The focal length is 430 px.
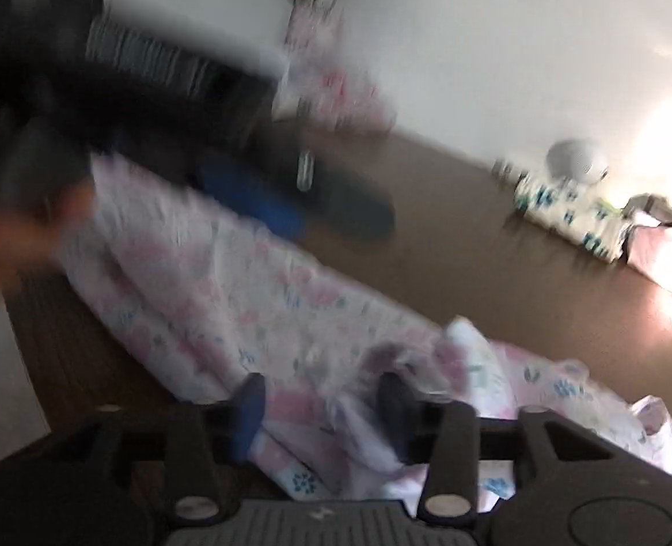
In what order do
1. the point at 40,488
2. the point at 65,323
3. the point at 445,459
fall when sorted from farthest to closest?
1. the point at 65,323
2. the point at 445,459
3. the point at 40,488

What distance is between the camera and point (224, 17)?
985mm

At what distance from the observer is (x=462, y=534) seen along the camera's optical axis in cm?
4.8

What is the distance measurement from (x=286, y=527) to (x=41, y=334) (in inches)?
9.74

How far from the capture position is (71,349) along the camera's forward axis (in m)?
0.221

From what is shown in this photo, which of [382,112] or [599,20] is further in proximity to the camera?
[382,112]

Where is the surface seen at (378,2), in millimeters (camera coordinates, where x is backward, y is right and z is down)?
(-824, 98, -610)

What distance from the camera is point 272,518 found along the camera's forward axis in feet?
0.171

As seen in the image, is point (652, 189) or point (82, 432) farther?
point (652, 189)

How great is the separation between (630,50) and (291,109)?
71.6 cm

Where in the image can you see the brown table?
[469, 234]

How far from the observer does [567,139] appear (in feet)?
2.234

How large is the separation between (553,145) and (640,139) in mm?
173

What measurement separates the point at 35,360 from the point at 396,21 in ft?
2.992

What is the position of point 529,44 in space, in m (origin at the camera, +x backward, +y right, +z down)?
(-0.671, 0.369, -0.434)

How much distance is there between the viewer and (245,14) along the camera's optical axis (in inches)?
36.93

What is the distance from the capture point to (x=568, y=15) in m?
0.607

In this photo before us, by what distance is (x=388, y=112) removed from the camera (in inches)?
34.90
